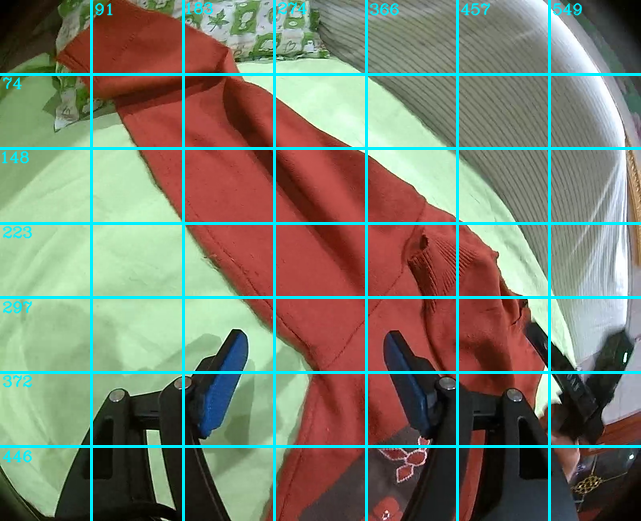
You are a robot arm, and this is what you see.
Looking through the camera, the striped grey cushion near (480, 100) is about 271mm away.
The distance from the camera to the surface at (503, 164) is 318mm.
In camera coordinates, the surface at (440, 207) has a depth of 255mm.
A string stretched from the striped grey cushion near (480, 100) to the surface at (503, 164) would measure 122mm.
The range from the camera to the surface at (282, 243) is 165mm.
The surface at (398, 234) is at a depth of 200mm.
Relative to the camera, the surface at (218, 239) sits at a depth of 146mm.
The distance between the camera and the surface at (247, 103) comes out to 169mm.
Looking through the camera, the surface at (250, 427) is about 122mm away.
